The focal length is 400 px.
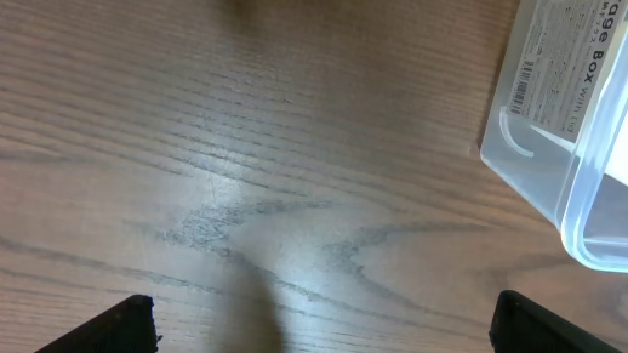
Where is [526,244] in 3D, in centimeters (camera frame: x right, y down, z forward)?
(14.5, 4.6, 26.7)

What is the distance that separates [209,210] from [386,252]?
117 millimetres

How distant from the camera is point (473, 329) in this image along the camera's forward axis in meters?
0.290

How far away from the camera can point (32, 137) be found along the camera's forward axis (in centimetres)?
21.3

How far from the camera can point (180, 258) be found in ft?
0.813

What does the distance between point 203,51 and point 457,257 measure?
0.206 meters

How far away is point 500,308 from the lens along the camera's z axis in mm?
92

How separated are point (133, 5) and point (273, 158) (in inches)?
4.16

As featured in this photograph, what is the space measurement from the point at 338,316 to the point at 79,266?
17.1cm

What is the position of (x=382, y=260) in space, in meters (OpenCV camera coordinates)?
(0.045, 0.055, 0.261)

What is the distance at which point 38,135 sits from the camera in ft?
0.699

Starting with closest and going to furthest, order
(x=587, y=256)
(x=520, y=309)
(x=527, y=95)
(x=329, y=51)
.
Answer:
1. (x=520, y=309)
2. (x=587, y=256)
3. (x=527, y=95)
4. (x=329, y=51)

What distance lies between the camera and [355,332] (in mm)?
281

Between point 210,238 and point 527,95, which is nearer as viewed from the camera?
point 527,95

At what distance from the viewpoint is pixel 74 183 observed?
0.225 metres

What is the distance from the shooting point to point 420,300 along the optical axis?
27.6 cm

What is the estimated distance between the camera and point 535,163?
17.5 cm

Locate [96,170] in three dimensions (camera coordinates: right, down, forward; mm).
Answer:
(-124, -3, 223)

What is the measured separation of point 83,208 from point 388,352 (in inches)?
8.99

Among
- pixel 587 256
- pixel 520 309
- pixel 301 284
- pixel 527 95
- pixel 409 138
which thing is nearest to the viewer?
pixel 520 309

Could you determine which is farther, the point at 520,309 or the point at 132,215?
the point at 132,215

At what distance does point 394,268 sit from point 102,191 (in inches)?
7.41

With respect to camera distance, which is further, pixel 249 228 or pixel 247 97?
pixel 249 228
